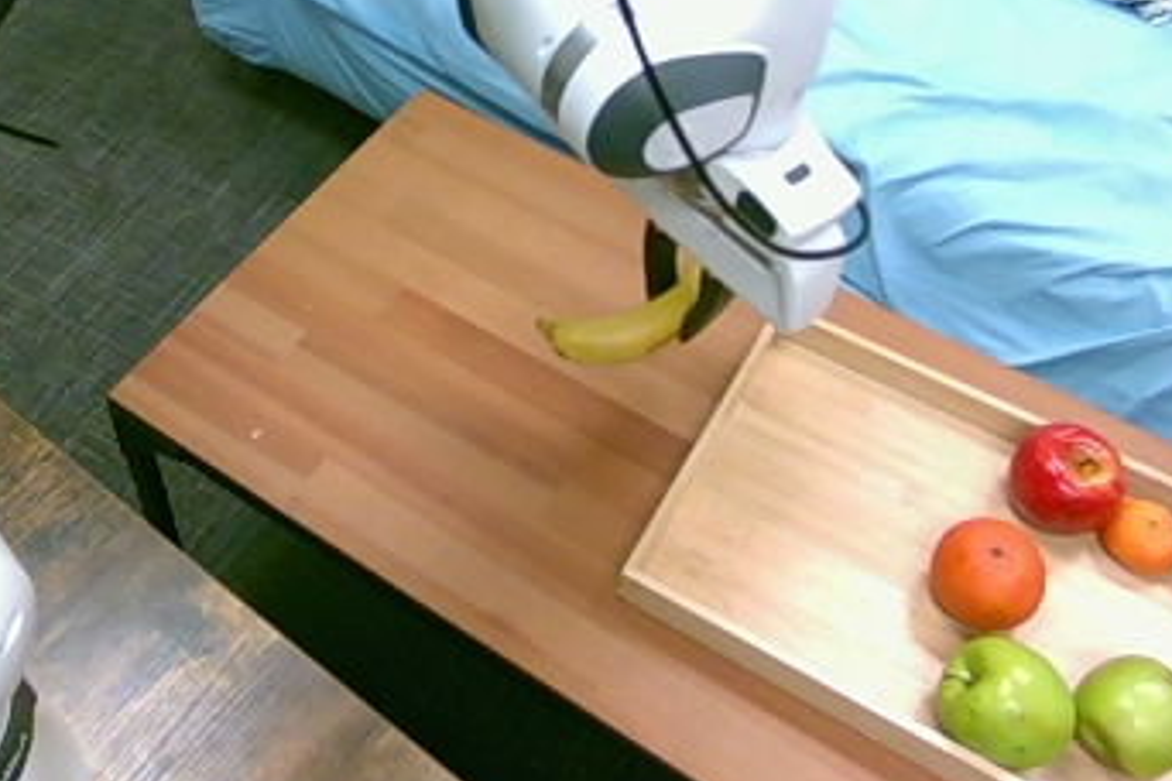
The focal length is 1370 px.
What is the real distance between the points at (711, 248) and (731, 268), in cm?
2.0
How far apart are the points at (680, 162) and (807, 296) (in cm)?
16.1
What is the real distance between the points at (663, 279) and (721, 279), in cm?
6.6
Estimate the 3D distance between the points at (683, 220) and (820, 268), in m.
0.10
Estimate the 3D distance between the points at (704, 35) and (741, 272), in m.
0.21
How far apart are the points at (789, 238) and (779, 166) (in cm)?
4.6
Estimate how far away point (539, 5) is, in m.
0.78
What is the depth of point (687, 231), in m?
0.92
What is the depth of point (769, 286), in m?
0.87
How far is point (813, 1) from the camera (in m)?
0.76
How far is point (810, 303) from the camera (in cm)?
86.6
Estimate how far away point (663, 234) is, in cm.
96.3
